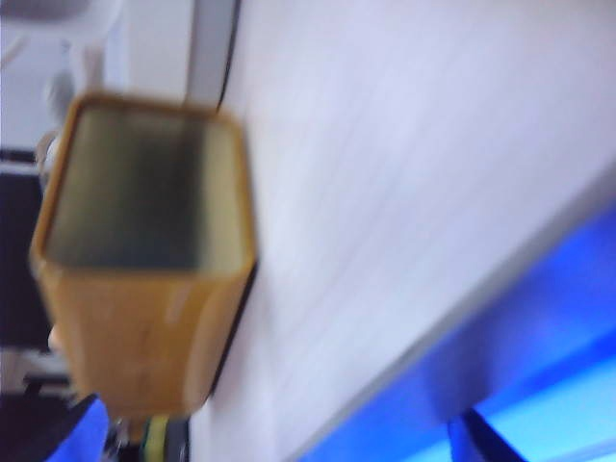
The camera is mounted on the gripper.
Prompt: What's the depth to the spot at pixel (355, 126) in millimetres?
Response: 70mm

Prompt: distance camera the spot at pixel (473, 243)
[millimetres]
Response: 42mm

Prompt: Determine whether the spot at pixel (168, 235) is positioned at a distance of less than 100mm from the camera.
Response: No

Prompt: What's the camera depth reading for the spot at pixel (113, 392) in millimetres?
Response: 182mm

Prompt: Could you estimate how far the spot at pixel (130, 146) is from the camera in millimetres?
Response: 149mm

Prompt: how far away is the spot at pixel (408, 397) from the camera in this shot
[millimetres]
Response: 62mm

